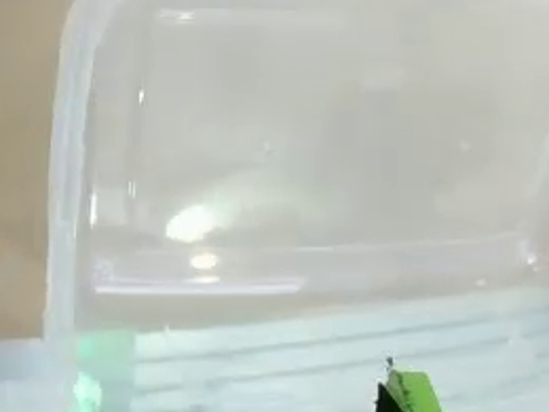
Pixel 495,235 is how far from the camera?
17.3 inches.
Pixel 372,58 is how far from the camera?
13.9 inches.
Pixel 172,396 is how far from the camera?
23.3 inches.
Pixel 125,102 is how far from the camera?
12.6 inches.
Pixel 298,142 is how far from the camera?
14.2 inches.
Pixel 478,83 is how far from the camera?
15.0 inches.
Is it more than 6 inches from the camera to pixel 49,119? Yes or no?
Yes.
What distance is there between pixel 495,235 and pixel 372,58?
5.8 inches.
